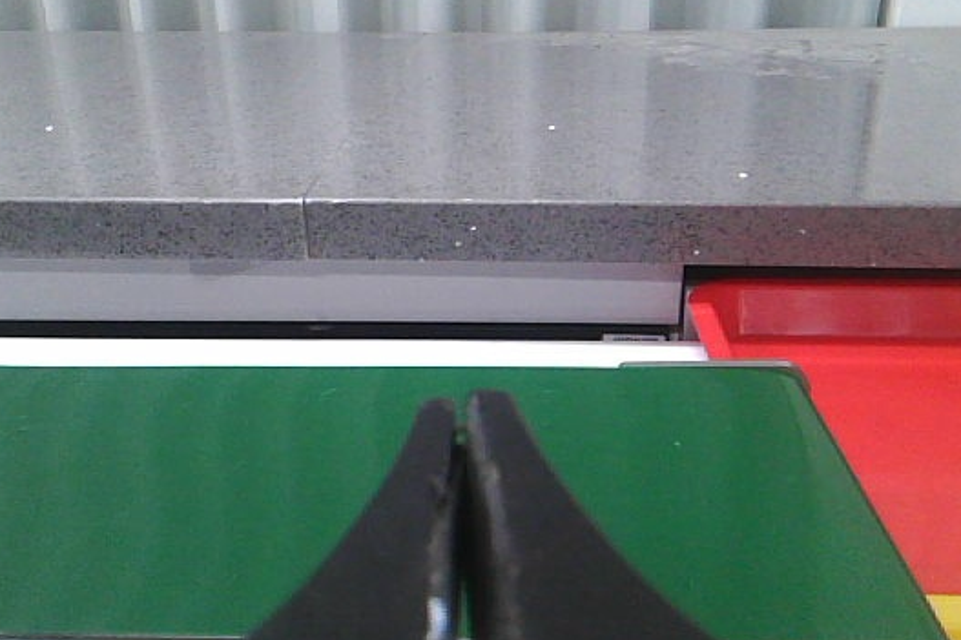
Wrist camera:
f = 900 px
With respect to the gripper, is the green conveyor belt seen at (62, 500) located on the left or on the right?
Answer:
Left, as far as I can tell.
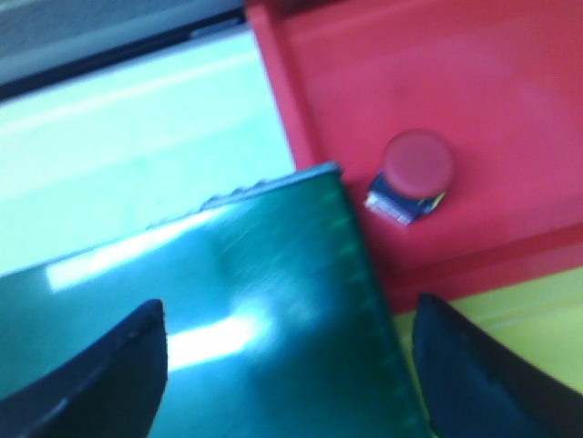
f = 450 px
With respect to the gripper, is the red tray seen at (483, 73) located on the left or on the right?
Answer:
Right, as far as I can tell.
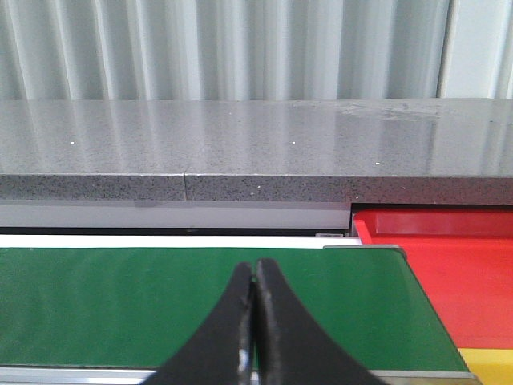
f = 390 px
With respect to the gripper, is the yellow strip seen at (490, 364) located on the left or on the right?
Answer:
Right, as far as I can tell.
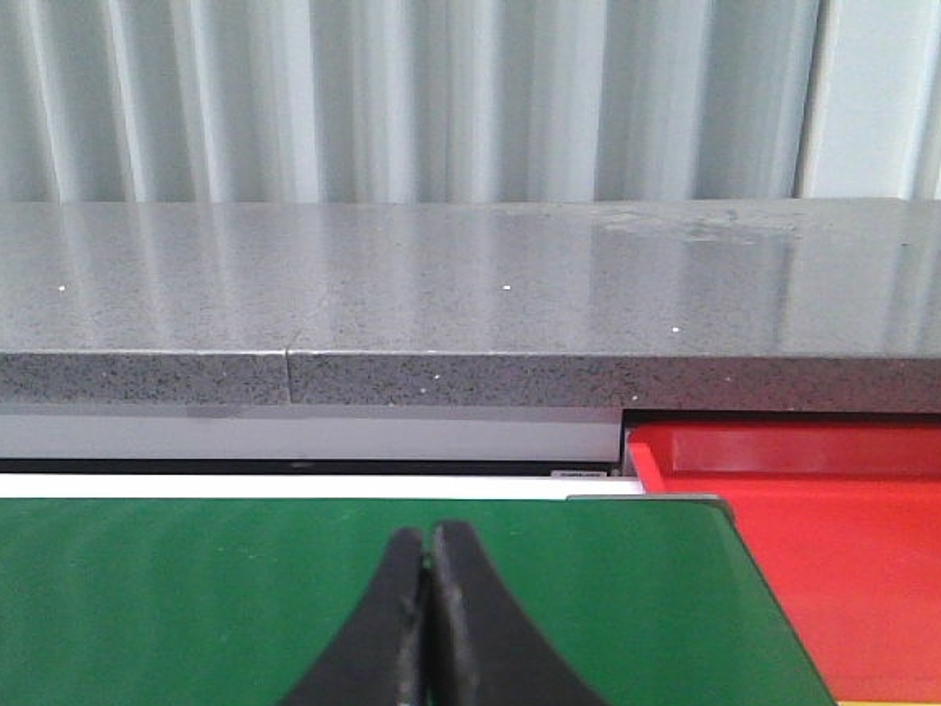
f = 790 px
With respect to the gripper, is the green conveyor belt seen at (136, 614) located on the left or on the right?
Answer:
Left, as far as I can tell.
